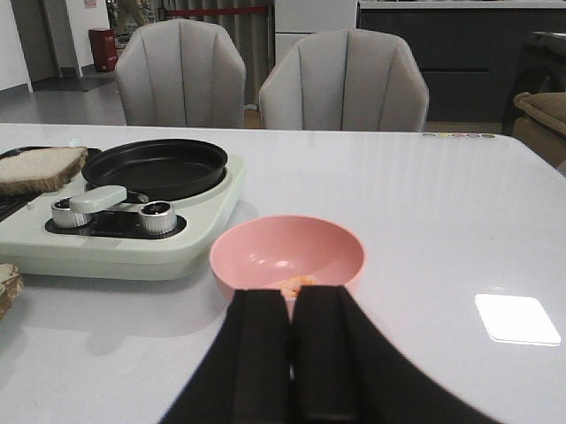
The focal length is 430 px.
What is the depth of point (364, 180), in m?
0.663
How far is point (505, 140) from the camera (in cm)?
82.3
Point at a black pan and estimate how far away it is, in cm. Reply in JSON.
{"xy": [170, 168], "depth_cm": 56.1}
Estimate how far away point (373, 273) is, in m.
0.443
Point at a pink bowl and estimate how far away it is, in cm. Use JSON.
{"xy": [262, 252], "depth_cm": 41.7}
